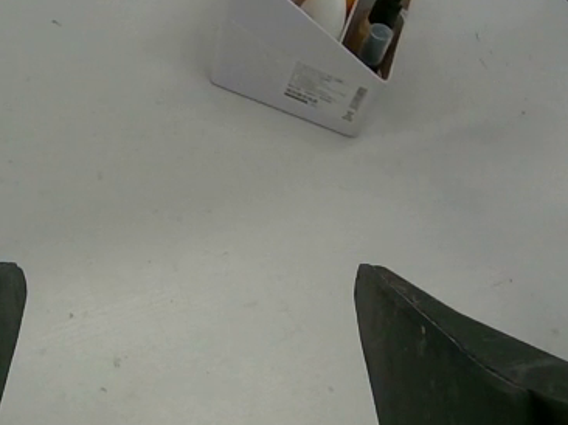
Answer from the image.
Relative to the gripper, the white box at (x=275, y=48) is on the right.
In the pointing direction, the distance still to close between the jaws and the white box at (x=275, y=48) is 0.330 metres.
